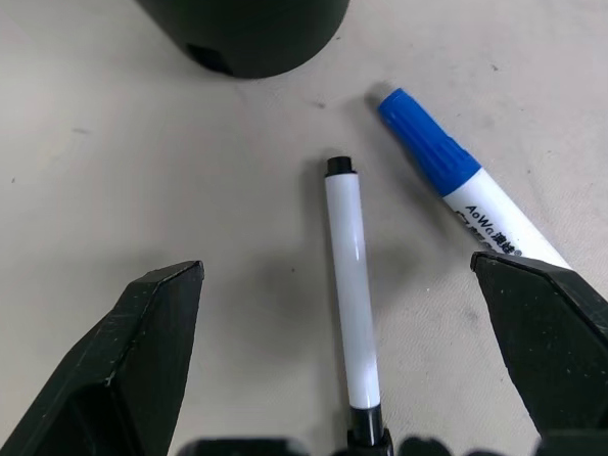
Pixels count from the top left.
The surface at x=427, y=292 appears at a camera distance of 12 centimetres.
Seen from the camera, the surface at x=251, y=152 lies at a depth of 12 centimetres.
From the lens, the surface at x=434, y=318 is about 12 centimetres away.
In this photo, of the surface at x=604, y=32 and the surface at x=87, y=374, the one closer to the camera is the surface at x=87, y=374.
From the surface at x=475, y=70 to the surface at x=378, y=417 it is 11 centimetres.
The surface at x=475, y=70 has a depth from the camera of 12 centimetres.
